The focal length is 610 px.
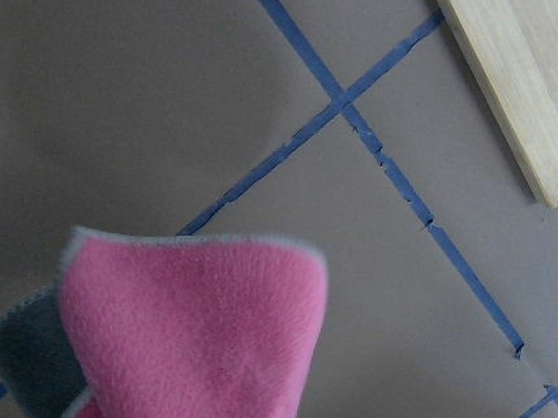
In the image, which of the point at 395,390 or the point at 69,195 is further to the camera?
the point at 395,390

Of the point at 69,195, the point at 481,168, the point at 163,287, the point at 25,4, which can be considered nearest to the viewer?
the point at 163,287

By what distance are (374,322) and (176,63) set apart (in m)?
0.261

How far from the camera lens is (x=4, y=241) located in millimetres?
380

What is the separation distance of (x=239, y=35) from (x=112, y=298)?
209 mm

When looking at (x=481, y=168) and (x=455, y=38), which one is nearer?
(x=455, y=38)

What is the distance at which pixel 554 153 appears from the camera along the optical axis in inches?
17.88

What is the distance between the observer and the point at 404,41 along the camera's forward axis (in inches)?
15.73

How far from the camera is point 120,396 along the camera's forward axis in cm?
19.7

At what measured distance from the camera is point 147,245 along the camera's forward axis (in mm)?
234

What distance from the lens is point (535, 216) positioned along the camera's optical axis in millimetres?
494

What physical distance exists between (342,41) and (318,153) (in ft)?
0.248

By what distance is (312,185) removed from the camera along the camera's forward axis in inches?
16.72

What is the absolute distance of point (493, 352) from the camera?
0.548 m

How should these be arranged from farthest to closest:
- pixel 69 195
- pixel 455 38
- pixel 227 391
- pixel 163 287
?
pixel 455 38 > pixel 69 195 > pixel 163 287 > pixel 227 391

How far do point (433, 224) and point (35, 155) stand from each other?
0.945ft

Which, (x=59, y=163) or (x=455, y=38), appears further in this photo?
(x=455, y=38)

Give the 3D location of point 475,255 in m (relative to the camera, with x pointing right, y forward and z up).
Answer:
(0.160, 0.494, -0.038)

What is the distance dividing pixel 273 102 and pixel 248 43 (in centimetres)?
4.1

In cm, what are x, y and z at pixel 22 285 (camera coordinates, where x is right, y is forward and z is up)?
(-16.7, 39.5, -5.0)

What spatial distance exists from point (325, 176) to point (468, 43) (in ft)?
0.422

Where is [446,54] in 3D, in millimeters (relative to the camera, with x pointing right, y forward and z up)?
(114, 412, 105)

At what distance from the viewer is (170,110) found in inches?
14.78
